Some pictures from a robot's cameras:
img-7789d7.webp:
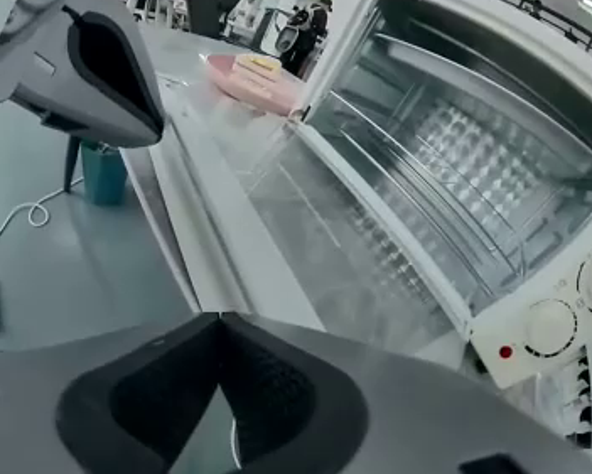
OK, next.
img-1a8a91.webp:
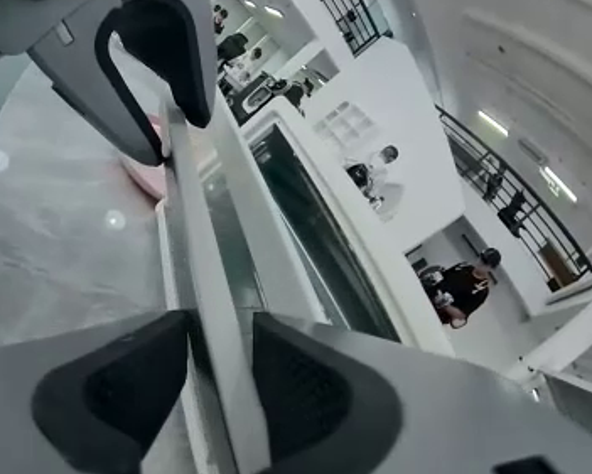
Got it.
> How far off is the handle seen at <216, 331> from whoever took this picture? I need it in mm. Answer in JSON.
{"answer_mm": 99}
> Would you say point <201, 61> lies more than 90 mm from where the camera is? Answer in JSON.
{"answer": true}
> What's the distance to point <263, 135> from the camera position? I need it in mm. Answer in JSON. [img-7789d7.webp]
{"answer_mm": 337}
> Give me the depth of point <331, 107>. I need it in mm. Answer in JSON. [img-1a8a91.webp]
{"answer_mm": 4624}
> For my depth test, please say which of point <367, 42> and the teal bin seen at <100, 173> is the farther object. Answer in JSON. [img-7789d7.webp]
{"answer": "teal bin seen at <100, 173>"}
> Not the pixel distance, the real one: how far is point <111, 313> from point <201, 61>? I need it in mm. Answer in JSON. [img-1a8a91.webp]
{"answer_mm": 271}
